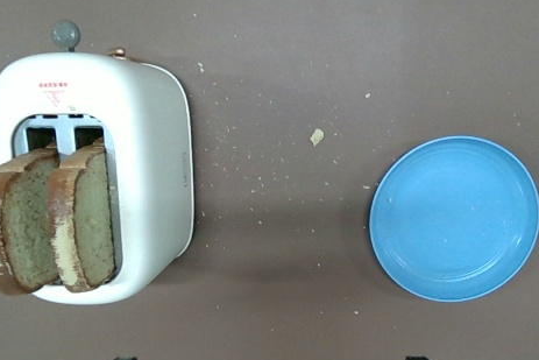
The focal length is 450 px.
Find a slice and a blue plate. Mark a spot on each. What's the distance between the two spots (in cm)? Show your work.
Slice: pixel (12, 225), depth ≈ 32.7 cm
Blue plate: pixel (456, 209), depth ≈ 53.7 cm
Offset in the image plane ≈ 39.7 cm
Depth offset = 53.7 - 32.7 = 21.0 cm
Distance = √(offset in the image plane² + depth offset²) = √(39.7² + 21.0²) = 44.9 cm
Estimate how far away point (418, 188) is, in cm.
53.3
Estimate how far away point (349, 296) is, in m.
0.567
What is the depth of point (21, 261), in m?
0.338
